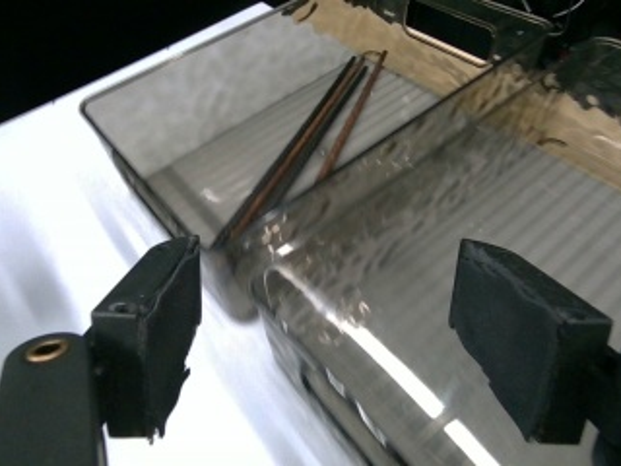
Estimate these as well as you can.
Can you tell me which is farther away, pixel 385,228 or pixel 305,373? pixel 385,228
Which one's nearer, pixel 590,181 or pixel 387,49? pixel 590,181
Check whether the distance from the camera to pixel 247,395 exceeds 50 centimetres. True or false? false
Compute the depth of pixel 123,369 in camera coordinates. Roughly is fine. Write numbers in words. six centimetres
